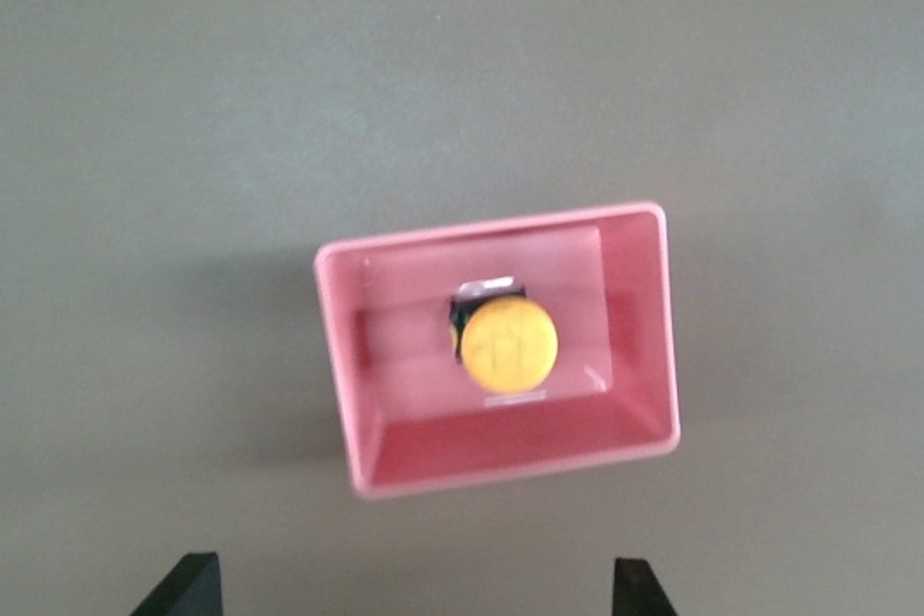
distance left right from fingers to the yellow button near (510, 347)?
A) left 0.03 m B) right 0.03 m

B)

Along the approach direction, how far is the yellow button near (510, 347) past the fingertips?
A) 0.11 m B) 0.05 m C) 0.02 m

A)

How should the TCP move vertically in its camera image, up or down, to point straight at the yellow button near (510, 347)?
A) up B) down

A)

